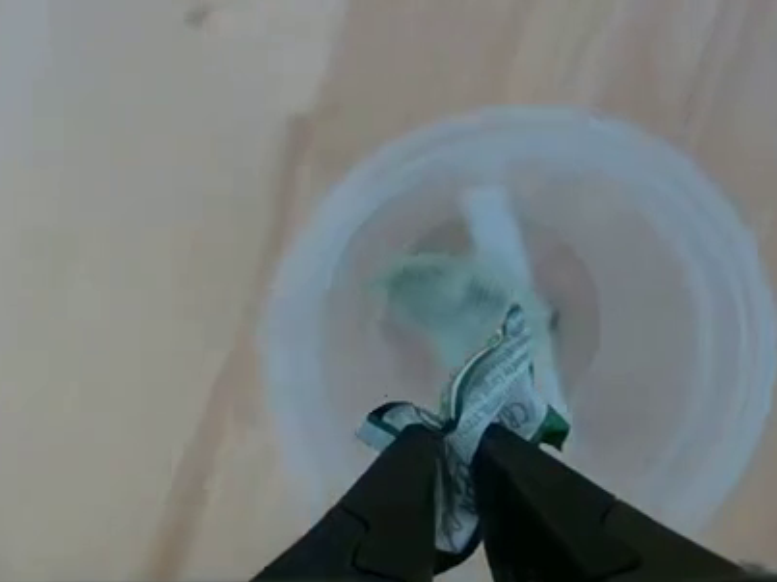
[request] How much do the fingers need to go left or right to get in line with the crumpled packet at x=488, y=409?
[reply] 6 mm right.
